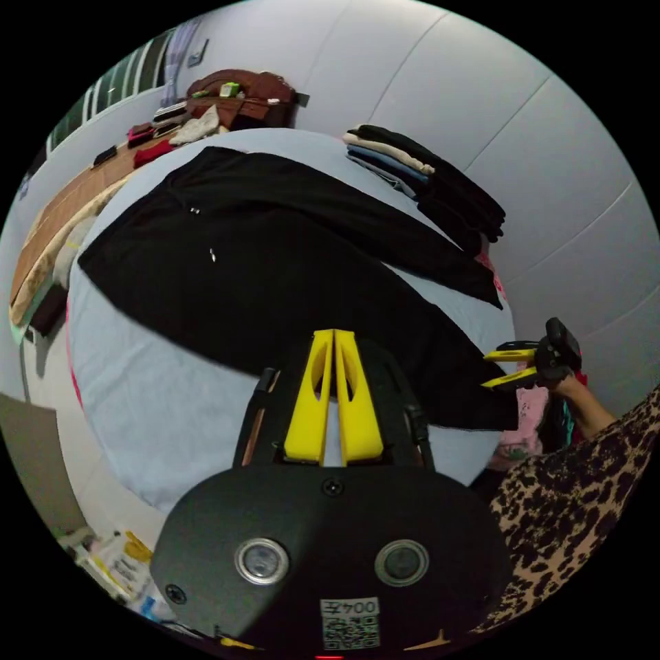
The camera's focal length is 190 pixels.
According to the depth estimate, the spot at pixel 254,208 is 29.7 centimetres from the camera.
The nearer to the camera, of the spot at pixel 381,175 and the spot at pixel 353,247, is the spot at pixel 353,247.
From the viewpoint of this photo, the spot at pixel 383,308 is 32.2 centimetres away.
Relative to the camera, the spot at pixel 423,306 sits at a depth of 36.5 centimetres.
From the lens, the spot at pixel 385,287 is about 34.0 centimetres away.
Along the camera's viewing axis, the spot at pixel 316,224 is 32.7 centimetres out.
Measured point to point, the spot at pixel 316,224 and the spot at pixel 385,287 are 17.5 centimetres apart.
